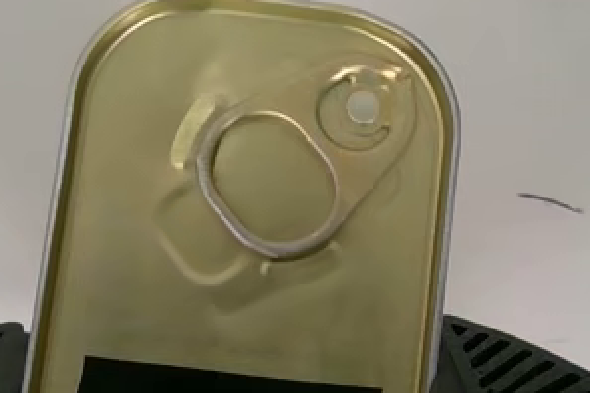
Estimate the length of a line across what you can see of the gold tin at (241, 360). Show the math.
Real span ≈ 5.8 cm
Edge pixels: (35, 335), (427, 383)
Span in the image = √((427 − 35)² + (383 − 335)²) = 395 px
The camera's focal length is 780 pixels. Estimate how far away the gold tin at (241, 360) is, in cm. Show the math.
Depth = focal length × real span / span in the image = 780 × 5.8 / 395 = 11.5 cm
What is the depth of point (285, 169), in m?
0.12
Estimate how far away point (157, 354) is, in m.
0.11
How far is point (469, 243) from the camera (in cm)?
24.7
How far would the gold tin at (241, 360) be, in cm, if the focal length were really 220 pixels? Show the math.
Depth = focal length × real span / span in the image = 220 × 5.8 / 395 = 3.2 cm
